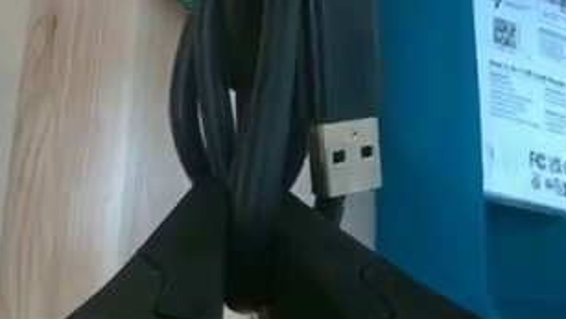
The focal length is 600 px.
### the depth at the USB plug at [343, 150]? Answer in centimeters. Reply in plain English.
Maybe 10.2 cm.

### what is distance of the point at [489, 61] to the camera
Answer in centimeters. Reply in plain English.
Close to 28.3 cm.

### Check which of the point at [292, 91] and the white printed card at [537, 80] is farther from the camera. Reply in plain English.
The white printed card at [537, 80] is the more distant one.

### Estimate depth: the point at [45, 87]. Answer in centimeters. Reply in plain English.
The point at [45, 87] sits about 21.6 cm away.

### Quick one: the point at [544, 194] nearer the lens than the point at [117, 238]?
No

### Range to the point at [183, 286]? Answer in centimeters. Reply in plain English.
It's about 6.7 cm away.

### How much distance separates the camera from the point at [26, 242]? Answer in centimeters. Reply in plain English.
20.8 cm or so.

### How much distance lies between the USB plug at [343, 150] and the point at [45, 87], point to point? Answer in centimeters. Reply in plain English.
The distance is about 15.4 cm.

